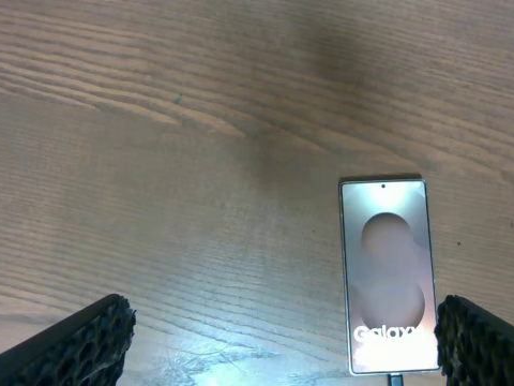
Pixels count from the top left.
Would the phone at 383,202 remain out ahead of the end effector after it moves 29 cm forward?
No.
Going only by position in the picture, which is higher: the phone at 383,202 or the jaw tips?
In the picture, the phone at 383,202 appears higher than the jaw tips.
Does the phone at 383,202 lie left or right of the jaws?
Easy: right.
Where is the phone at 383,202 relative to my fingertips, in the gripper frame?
It's 8.4 cm right, 6.8 cm down and 19.9 cm forward.
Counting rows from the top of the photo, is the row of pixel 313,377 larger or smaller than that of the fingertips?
The row number is larger for pixel 313,377.
